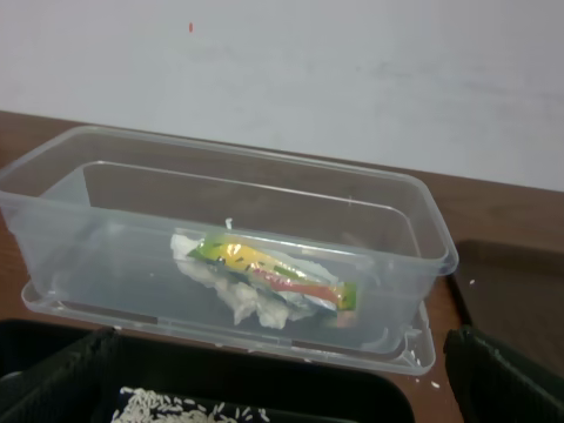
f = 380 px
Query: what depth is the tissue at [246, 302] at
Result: Its depth is about 28.6 cm.
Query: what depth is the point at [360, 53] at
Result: Its depth is about 53.8 cm.
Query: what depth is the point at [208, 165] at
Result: Its depth is about 36.3 cm.
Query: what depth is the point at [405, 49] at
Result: Its depth is about 53.0 cm.
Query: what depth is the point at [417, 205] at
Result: Its depth is about 32.2 cm.
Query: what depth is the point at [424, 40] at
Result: Its depth is about 52.1 cm.
